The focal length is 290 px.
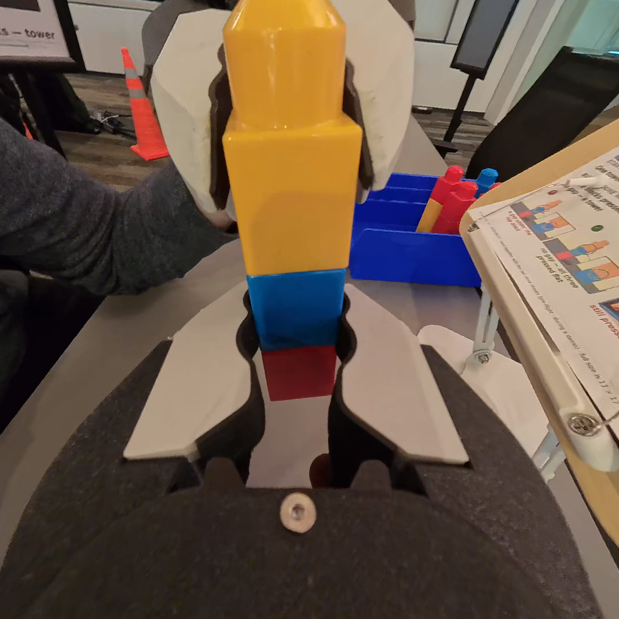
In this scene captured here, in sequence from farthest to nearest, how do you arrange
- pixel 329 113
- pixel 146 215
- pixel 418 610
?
pixel 146 215 → pixel 329 113 → pixel 418 610

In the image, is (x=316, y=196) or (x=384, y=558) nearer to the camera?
(x=384, y=558)

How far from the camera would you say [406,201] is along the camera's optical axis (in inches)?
23.71

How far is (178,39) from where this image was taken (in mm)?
98

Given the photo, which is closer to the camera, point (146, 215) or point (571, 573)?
point (571, 573)

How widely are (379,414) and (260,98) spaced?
7.5 centimetres

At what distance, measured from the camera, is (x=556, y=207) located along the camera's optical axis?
0.260 meters

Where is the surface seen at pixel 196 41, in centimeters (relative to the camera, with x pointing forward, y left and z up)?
(9.6, 3.8, 8.9)

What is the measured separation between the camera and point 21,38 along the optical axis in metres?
0.501

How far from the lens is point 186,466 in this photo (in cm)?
6.0

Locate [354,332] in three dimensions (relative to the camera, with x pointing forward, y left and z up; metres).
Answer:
(0.097, -0.014, -0.007)

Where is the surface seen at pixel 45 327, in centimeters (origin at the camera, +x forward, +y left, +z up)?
(38.0, 36.1, -2.4)

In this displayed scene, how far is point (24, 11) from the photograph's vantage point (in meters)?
0.489

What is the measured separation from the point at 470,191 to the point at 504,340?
23.6 cm

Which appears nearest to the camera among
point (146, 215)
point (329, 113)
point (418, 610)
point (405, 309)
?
point (418, 610)

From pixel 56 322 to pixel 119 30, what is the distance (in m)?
5.572

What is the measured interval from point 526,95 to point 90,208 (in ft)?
5.255

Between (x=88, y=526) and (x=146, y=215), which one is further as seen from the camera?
(x=146, y=215)

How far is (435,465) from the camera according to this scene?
6.2 centimetres

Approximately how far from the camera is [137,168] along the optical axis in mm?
2325

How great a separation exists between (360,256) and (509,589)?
1.409ft

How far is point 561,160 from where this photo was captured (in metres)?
0.292

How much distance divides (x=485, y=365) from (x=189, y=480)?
416mm
